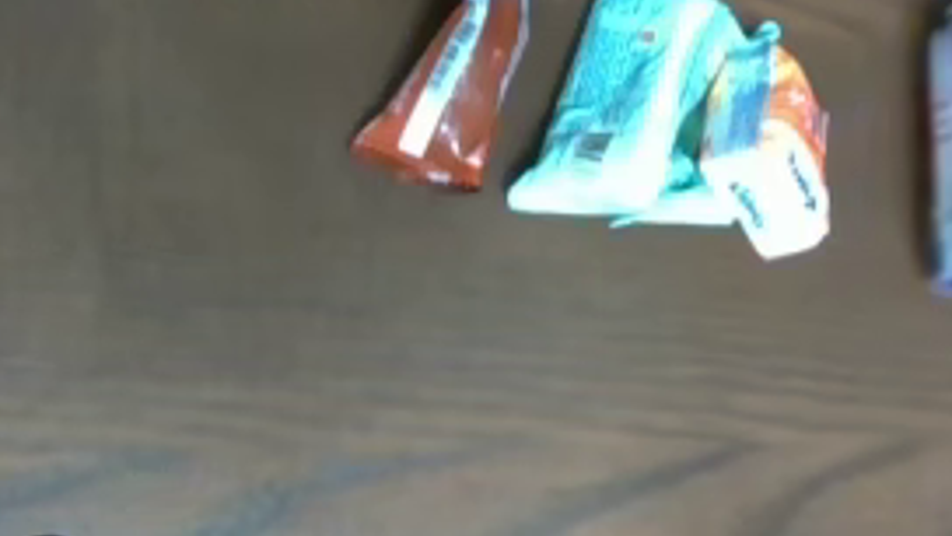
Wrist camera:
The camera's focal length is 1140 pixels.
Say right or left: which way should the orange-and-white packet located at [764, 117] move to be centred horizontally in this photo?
left
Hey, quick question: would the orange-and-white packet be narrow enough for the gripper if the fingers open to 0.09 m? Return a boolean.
true
